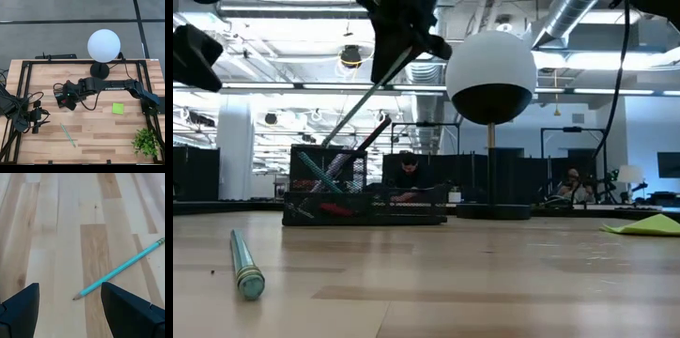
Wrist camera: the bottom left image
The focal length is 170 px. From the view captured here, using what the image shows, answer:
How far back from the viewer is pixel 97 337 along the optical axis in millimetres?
215

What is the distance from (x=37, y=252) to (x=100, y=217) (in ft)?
0.463

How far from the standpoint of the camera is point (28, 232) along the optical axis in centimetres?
31.1

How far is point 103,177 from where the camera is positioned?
0.424 metres

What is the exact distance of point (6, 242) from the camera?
0.295 m

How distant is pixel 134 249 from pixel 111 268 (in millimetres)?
55

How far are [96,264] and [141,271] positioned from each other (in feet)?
0.223

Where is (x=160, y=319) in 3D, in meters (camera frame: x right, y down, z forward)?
(0.028, 0.023, 0.066)

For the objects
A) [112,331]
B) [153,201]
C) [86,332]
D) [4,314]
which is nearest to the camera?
[4,314]

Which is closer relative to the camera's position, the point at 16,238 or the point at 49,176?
the point at 16,238

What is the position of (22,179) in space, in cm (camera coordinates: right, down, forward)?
(-15.0, -19.1, 41.3)

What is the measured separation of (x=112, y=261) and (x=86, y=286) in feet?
0.198

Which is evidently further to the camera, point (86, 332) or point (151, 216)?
point (151, 216)

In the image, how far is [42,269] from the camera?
0.267 m

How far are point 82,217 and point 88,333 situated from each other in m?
0.212

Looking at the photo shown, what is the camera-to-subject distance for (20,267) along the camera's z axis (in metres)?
0.267

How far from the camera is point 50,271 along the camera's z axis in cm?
26.6

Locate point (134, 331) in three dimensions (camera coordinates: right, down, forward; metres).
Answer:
(0.021, 0.031, 0.073)

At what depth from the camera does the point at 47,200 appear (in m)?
0.368

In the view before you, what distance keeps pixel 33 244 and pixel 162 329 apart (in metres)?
0.266

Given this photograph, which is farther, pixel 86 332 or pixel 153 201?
pixel 153 201

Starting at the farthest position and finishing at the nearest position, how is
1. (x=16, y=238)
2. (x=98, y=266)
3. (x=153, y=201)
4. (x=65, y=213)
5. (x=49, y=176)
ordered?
1. (x=49, y=176)
2. (x=153, y=201)
3. (x=65, y=213)
4. (x=16, y=238)
5. (x=98, y=266)

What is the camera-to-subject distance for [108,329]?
222 millimetres
